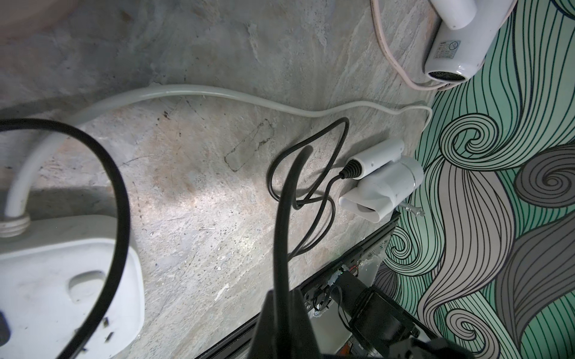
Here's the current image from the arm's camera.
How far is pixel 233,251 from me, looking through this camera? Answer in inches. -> about 8.7 inches
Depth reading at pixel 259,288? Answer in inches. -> about 10.9 inches
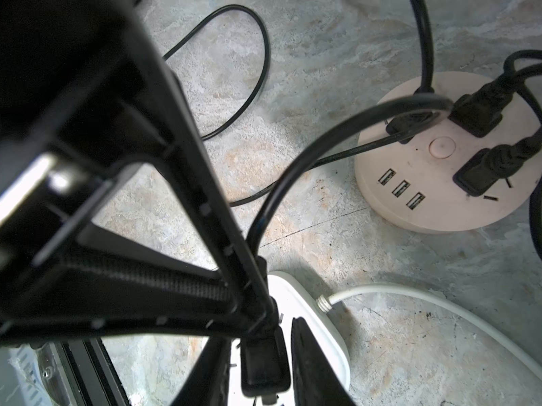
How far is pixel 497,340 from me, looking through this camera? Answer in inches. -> about 6.6 inches
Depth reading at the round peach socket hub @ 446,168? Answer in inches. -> about 6.4 inches
